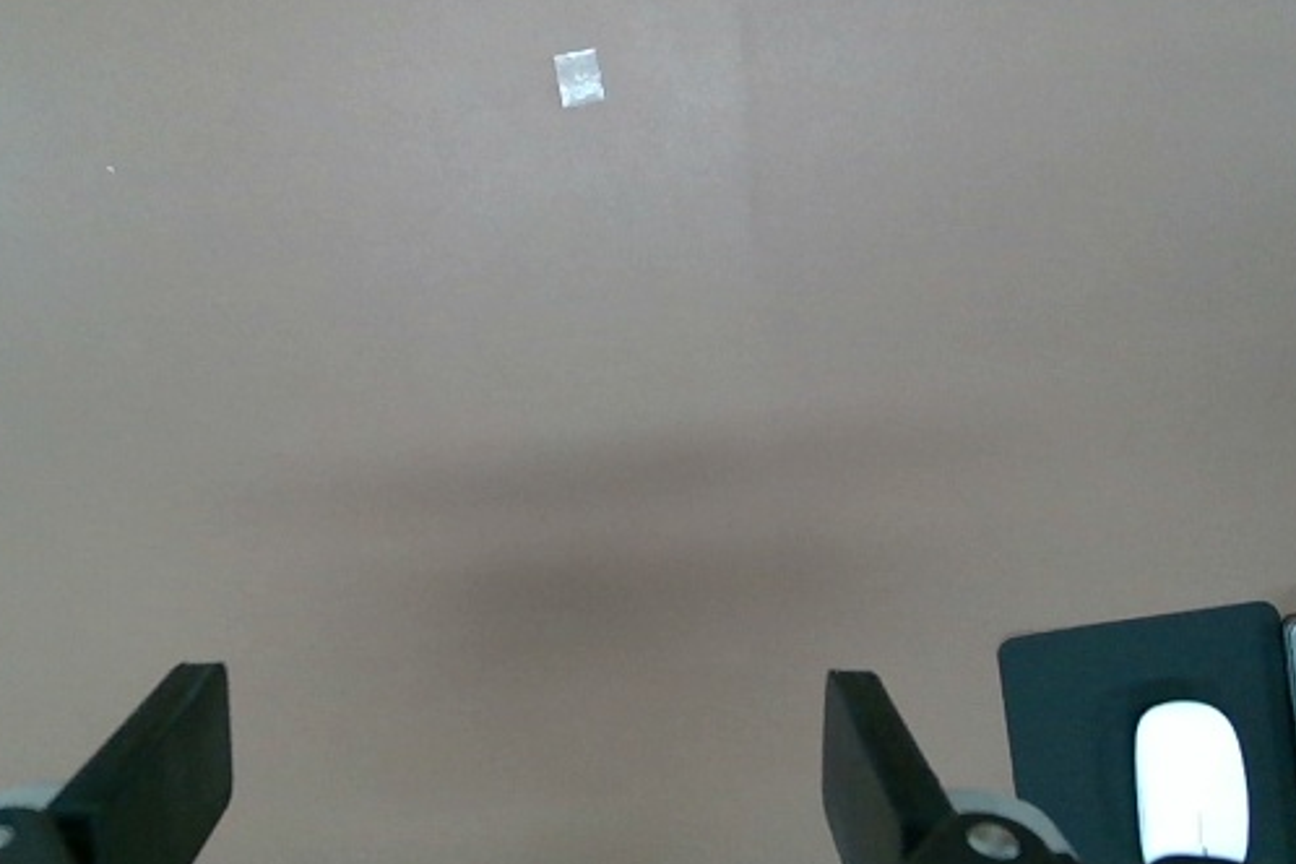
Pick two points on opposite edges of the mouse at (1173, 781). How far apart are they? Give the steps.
Actual size ≈ 6.0 cm
Opposite edges: (1135, 784), (1244, 778)
Size in the image = sqrt((1244 - 1135)^2 + (784 - 778)^2) = 109 px
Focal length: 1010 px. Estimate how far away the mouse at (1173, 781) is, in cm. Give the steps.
Distance from the camera = focal length * actual size / size in the image = 1010 * 6.0 / 109 = 55.6 cm
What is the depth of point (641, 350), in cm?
58.3
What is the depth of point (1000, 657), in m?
0.586
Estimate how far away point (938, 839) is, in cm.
10.7
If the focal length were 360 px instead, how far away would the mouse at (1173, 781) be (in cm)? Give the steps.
Distance from the camera = focal length * actual size / size in the image = 360 * 6.0 / 109 = 19.8 cm
